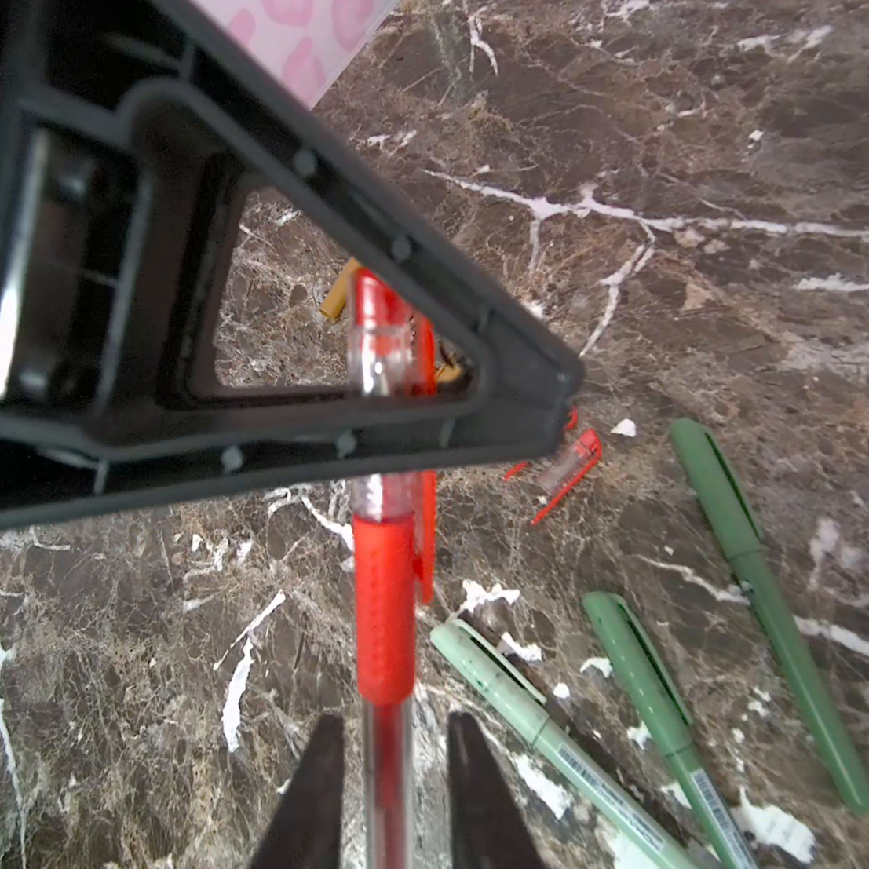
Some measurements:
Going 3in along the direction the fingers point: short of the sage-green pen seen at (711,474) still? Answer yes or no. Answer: Yes.
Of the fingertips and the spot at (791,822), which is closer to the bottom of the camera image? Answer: The spot at (791,822) is nearer the bottom of the camera image than the fingertips.
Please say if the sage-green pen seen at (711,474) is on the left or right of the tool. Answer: It's right for the sage-green pen seen at (711,474).
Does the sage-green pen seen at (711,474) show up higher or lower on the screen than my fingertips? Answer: In the photo, the sage-green pen seen at (711,474) appears higher than the fingertips.
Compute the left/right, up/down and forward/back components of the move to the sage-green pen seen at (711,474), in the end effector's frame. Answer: It's 5.5in to the right, 1.6in down and 4.9in forward.
